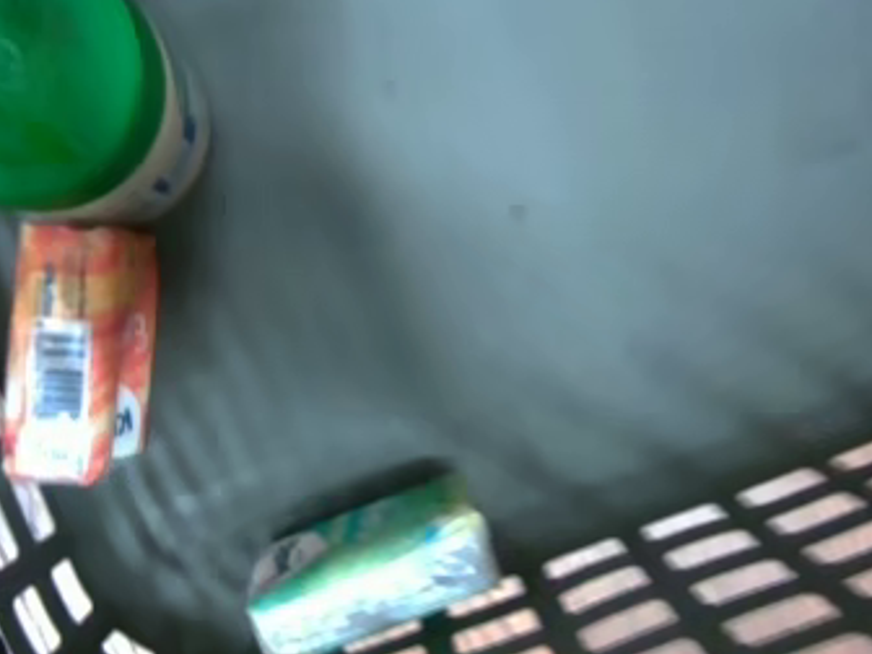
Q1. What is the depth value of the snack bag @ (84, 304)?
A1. 23.4 centimeters.

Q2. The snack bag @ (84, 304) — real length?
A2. 7.1 centimeters.

